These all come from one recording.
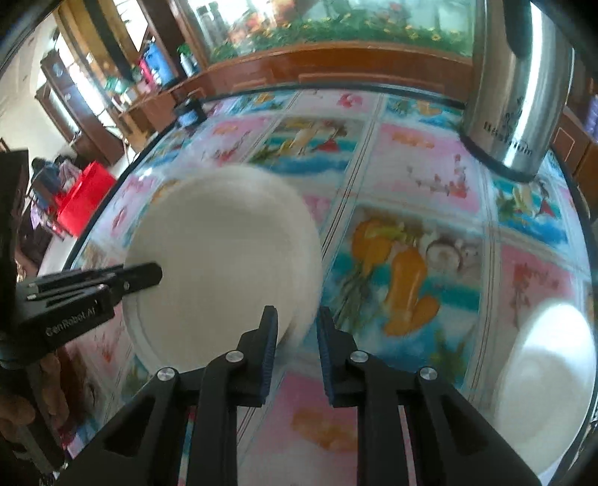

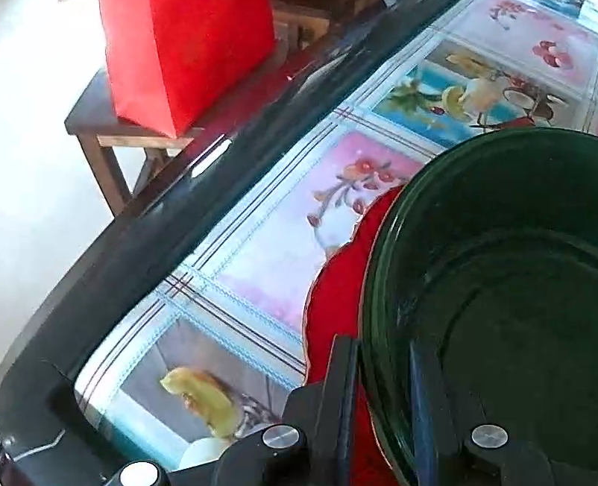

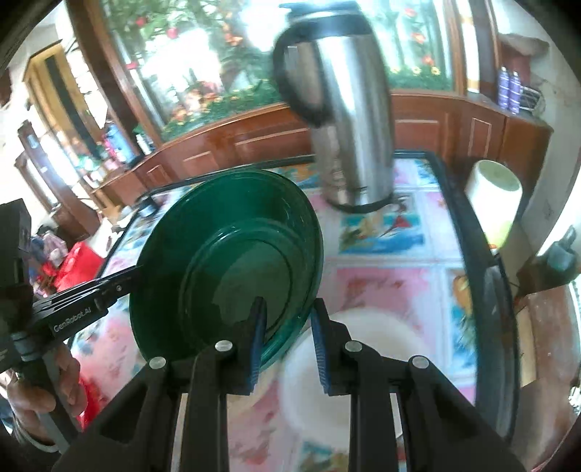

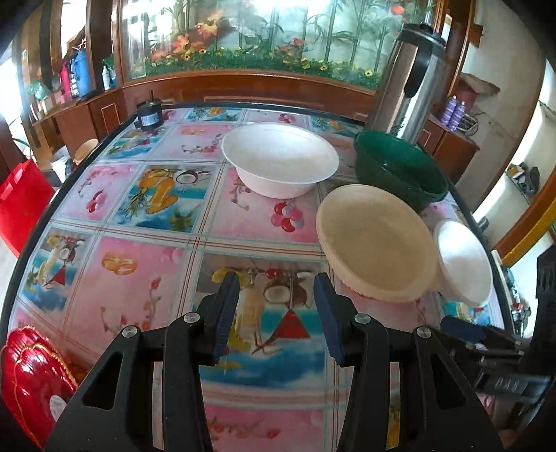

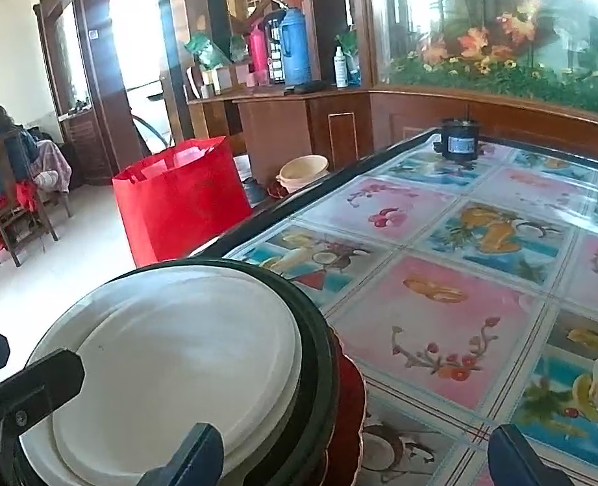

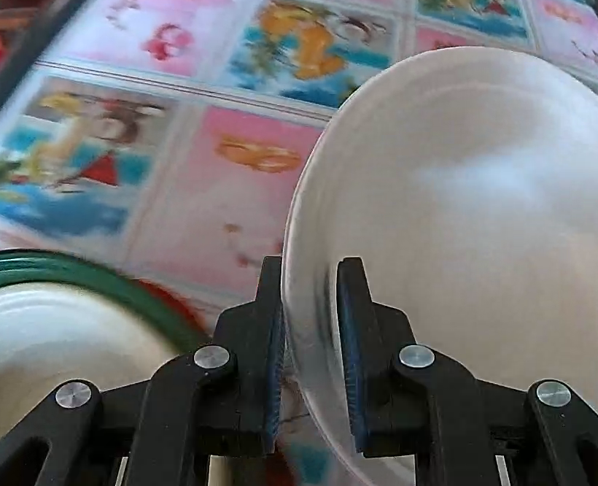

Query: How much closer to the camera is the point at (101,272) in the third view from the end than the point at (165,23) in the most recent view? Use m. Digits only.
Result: 0.159
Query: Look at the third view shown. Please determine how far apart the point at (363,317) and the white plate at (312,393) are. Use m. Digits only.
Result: 0.088
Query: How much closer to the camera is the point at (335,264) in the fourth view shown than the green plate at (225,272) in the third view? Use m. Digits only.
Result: 0.039
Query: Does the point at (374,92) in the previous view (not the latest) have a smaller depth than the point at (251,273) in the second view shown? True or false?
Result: false
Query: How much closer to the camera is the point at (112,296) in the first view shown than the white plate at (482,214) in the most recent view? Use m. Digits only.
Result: 0.057
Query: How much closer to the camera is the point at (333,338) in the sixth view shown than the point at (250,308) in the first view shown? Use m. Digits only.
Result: 0.035
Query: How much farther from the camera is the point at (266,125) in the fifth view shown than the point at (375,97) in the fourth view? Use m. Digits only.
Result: 1.340
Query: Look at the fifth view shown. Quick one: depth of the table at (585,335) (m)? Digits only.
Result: 0.234
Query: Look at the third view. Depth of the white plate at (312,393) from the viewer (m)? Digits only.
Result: 0.170
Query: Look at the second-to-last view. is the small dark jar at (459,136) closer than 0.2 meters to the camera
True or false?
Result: false
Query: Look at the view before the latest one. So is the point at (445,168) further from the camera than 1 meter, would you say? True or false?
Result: false
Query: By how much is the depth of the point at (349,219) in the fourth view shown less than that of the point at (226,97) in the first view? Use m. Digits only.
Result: 0.173
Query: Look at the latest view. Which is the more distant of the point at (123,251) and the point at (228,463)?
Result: point at (123,251)
